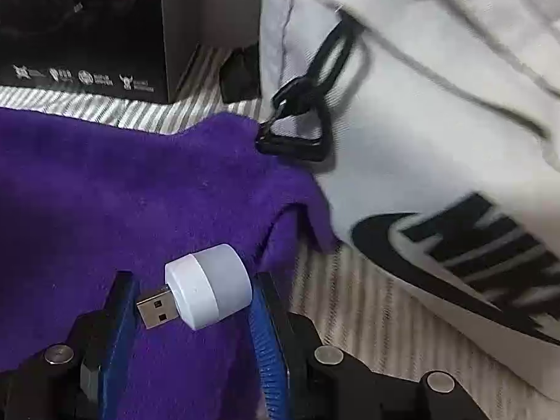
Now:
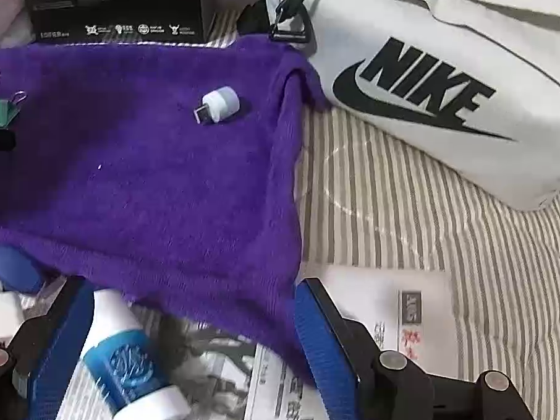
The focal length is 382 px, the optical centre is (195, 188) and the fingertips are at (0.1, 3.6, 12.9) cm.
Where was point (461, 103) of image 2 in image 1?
[545, 307]
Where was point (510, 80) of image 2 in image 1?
out of view
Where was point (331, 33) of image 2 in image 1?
[367, 152]
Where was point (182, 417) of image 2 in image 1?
out of view
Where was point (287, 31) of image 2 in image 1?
[290, 136]
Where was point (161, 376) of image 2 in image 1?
out of view
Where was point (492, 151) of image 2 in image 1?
[557, 357]
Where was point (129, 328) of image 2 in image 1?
out of view
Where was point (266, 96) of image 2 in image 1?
[242, 230]
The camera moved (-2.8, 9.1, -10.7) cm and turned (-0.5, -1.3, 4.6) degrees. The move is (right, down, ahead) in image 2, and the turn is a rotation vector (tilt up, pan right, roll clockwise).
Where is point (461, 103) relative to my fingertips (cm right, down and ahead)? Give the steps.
In image 1: (545, 307)
Lens distortion: too large to triangulate
Depth ≈ 20.2 cm
Right of the camera ≈ 17.5 cm
Down from the camera ≈ -5.6 cm
Offset = (right, down, depth) − fingertips = (17.5, -5.6, 20.2) − (0.1, 3.6, 12.9) = (17.4, -9.2, 7.3) cm
If I closed now, would that point be between the fingertips? no
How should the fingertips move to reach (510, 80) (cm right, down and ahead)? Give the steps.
In image 1: out of view, so can't triangulate
Depth ≈ 17.1 cm
Right of the camera ≈ 19.8 cm
Down from the camera ≈ -6.7 cm
Offset = (right, down, depth) − fingertips = (19.8, -6.7, 17.1) − (0.1, 3.6, 12.9) = (19.7, -10.3, 4.2) cm
If I closed now, would that point be between the fingertips? no
